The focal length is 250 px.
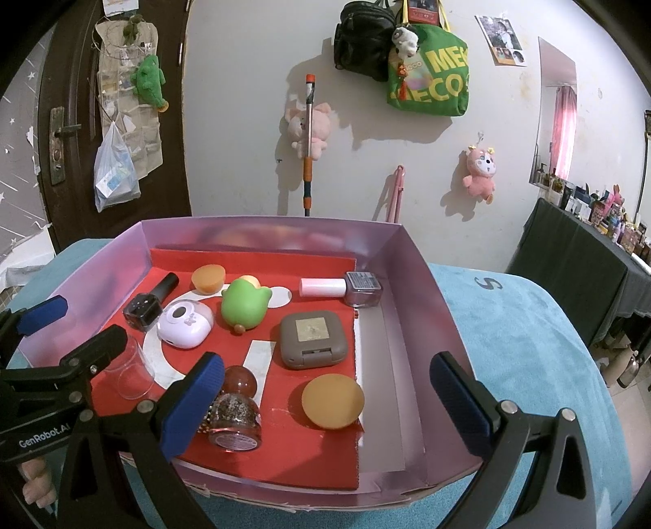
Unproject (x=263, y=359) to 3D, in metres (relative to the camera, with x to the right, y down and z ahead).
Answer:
(-0.048, 0.058, 0.180)

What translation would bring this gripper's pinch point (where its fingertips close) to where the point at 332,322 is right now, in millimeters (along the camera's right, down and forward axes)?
(4, -6, 59)

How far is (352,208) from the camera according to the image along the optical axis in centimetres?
109.6

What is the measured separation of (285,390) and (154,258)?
239 millimetres

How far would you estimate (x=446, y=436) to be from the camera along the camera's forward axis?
103 millimetres

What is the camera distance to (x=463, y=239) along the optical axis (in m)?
1.093

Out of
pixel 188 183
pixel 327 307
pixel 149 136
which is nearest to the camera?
pixel 327 307

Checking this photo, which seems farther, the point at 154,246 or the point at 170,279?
the point at 154,246

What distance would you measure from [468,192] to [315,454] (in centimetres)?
108.5

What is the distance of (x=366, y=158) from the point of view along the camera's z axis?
0.955 metres

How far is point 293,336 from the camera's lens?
17.5 cm

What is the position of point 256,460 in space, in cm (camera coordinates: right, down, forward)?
(-4.1, 10.5, 11.5)

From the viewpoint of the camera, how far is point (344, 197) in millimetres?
1072

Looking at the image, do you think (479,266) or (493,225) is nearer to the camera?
(493,225)

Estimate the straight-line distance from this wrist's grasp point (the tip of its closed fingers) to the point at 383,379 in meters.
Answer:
0.069

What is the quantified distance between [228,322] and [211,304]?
46 mm

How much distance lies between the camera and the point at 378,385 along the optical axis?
167mm

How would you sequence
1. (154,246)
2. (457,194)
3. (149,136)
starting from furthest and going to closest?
(457,194) → (149,136) → (154,246)

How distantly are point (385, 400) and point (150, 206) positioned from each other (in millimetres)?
1167

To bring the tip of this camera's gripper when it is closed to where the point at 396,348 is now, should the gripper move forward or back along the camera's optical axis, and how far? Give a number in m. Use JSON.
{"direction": "forward", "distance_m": 0.066}

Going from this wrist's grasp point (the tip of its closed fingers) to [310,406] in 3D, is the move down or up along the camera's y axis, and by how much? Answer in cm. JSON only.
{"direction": "down", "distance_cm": 3.6}

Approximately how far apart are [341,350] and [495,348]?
151 mm

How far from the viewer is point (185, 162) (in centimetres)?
103.5

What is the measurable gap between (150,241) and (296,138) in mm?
809

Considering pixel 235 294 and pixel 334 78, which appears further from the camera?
pixel 334 78

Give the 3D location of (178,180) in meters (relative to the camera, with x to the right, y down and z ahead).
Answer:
(-0.746, -0.517, 1.026)

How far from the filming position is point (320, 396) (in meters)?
0.139
